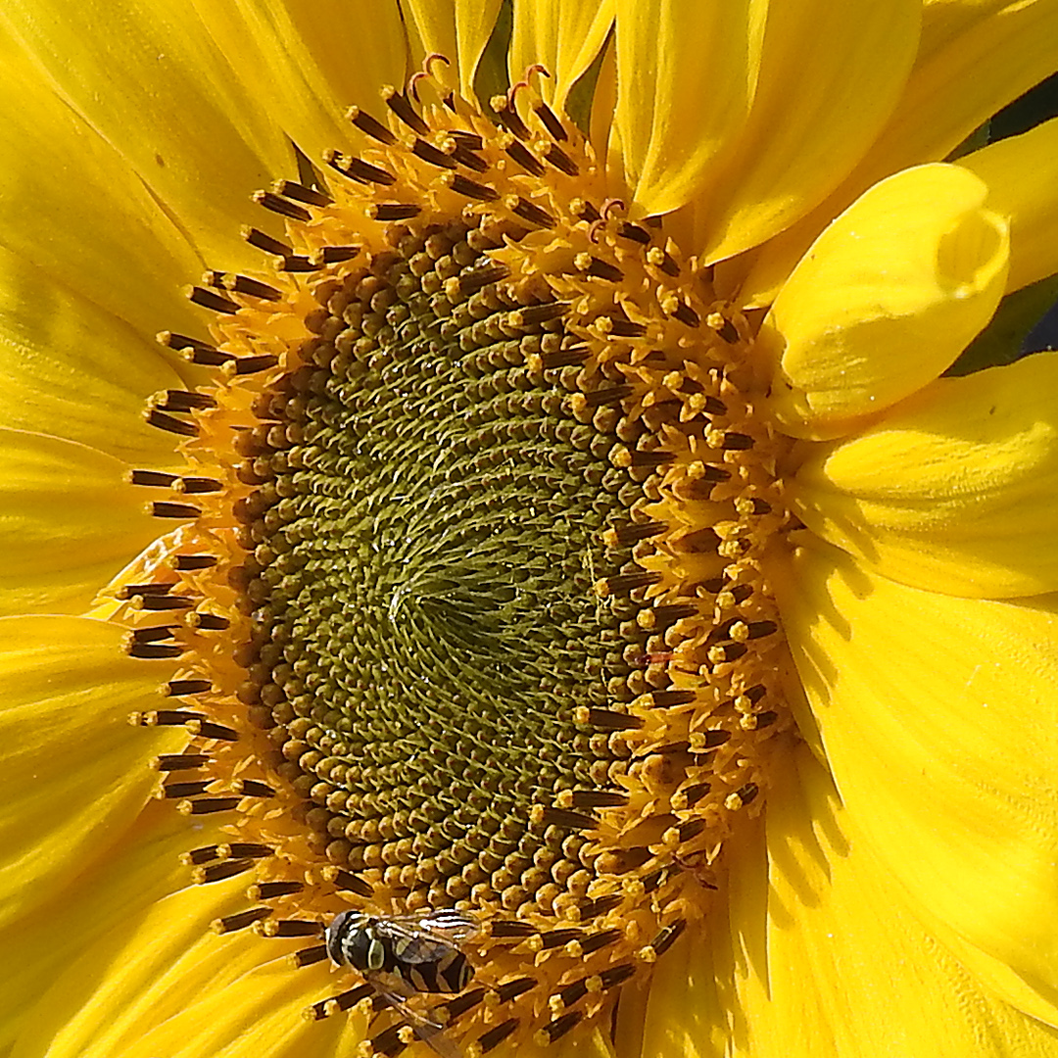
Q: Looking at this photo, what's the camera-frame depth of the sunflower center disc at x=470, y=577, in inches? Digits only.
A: 8
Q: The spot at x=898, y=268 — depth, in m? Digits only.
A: 0.16
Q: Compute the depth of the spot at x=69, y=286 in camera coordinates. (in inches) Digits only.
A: 8
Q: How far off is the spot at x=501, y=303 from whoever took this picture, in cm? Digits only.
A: 19
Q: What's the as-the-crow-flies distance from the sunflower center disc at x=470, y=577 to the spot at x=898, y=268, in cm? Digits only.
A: 4
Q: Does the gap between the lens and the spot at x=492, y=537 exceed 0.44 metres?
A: no
